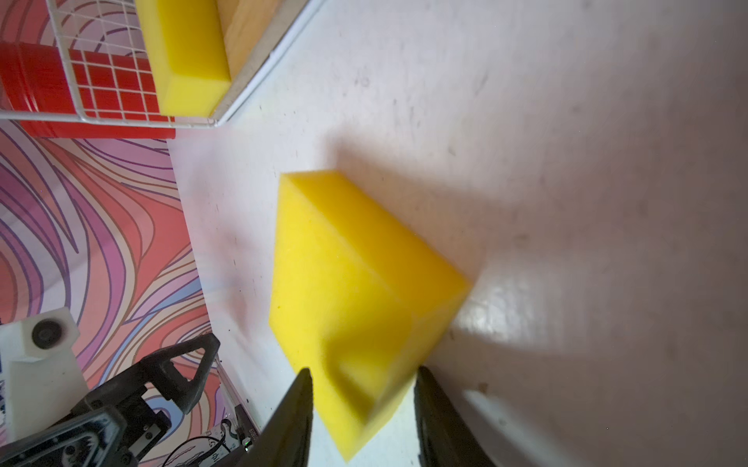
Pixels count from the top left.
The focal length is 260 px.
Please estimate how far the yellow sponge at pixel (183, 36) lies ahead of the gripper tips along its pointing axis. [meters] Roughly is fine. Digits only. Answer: 0.10
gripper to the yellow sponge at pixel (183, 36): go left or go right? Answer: left
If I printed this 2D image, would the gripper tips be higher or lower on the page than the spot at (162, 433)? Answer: higher
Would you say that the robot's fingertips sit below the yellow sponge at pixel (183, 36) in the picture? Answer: yes
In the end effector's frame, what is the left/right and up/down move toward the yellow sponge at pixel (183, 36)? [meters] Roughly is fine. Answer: 0.09 to the left, then 0.11 up
